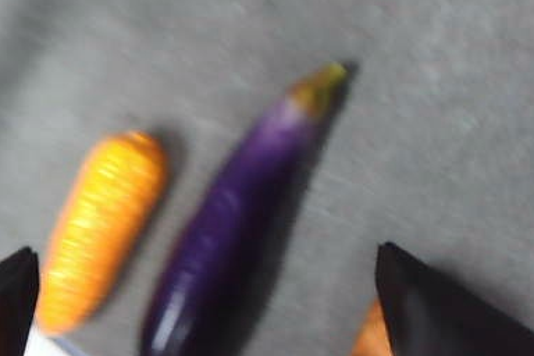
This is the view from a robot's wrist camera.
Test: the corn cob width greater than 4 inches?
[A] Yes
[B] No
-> B
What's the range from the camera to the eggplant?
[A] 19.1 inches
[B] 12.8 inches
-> B
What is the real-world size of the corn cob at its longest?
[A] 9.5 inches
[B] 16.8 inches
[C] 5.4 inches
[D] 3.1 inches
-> C
